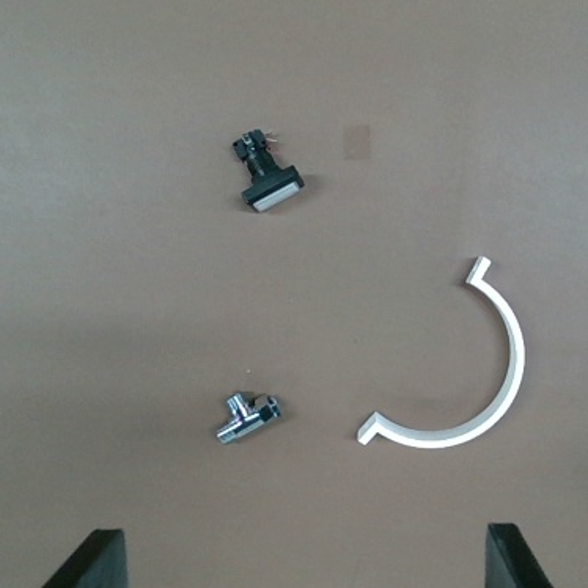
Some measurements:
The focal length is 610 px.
How far are the pincers' tips from the white curved strip seen at (379, 425)? Measure in cm. Answer in a sentence.
The white curved strip seen at (379, 425) is located 37.8 centimetres from the end effector's fingertips.
